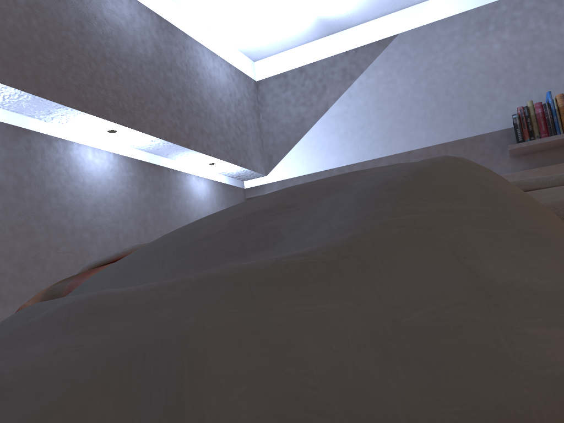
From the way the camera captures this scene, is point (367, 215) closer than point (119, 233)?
Yes

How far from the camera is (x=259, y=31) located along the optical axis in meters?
3.72

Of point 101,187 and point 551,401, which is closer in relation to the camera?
point 551,401

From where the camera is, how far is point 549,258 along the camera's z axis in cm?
29

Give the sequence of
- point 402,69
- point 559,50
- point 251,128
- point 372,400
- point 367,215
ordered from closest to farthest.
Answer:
1. point 372,400
2. point 367,215
3. point 559,50
4. point 402,69
5. point 251,128

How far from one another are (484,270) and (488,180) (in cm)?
10

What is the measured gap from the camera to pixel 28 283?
2.19 meters

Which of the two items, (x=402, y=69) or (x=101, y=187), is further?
(x=402, y=69)

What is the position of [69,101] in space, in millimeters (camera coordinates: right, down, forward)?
(-998, -519, 2296)

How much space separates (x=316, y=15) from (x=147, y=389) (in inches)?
146

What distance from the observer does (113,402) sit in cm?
21

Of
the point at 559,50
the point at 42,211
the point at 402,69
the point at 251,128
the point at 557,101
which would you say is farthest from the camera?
the point at 251,128

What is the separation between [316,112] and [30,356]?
12.3 feet

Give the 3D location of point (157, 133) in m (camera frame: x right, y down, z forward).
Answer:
(-0.72, -0.45, 2.84)

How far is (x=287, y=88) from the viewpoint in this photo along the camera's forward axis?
402 cm

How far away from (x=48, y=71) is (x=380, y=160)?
2.27m

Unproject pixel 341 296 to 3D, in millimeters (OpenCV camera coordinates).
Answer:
(31, 44, 251)

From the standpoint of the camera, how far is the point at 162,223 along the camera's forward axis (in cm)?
308

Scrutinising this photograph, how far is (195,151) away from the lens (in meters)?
3.16

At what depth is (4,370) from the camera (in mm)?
225

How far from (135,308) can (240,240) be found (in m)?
0.13

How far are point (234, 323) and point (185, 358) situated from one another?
29mm

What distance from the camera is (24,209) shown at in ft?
7.33
